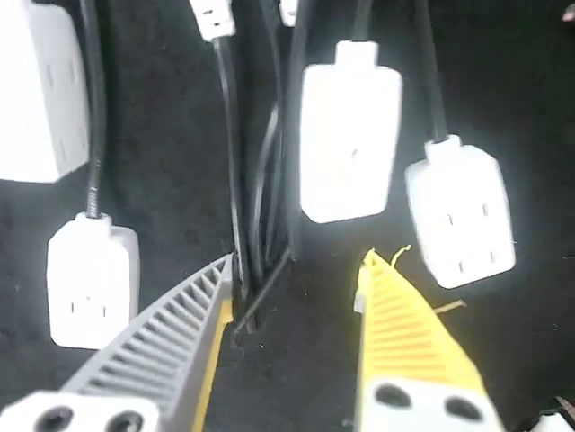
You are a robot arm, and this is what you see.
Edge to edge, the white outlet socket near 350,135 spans 3.1 centimeters.
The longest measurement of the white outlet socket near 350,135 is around 5.6 centimeters.
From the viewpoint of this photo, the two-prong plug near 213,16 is 12.5 centimeters away.
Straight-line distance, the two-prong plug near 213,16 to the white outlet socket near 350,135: 5.5 centimeters.
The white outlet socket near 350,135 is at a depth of 12.7 centimeters.
